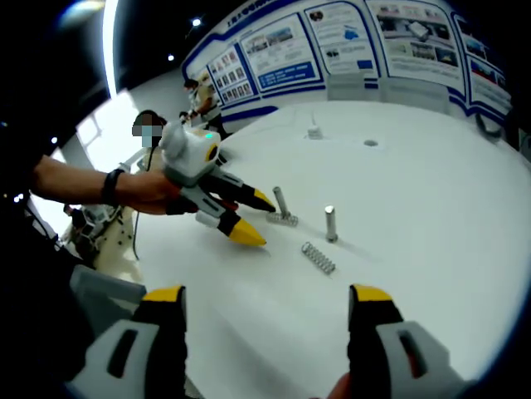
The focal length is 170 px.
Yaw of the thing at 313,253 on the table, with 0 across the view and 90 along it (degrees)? 58°.
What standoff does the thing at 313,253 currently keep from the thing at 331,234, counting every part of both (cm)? 2.1 centimetres.
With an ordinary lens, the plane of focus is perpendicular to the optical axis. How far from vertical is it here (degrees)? 36°.
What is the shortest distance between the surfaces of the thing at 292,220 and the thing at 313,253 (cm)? 5.1 centimetres.
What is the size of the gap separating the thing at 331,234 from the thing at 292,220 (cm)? 5.8 centimetres.
